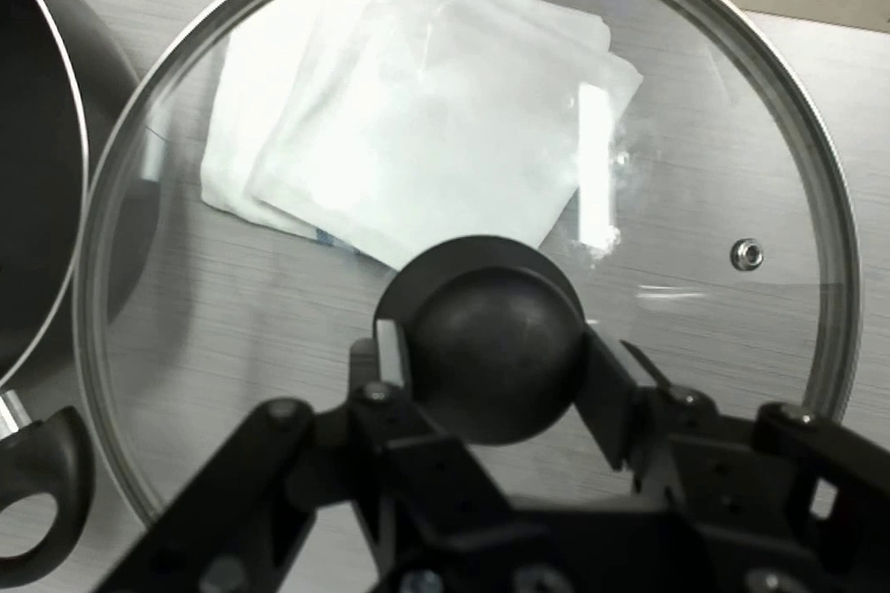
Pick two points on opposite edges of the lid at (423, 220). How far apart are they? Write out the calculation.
Real span ≈ 23.6 cm
Edges: (77, 273), (835, 158)
Apparent span = √((835 − 77)² + (273 − 158)²) = 767 px
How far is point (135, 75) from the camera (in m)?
0.321
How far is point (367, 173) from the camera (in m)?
0.311
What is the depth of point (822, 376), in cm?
19.9
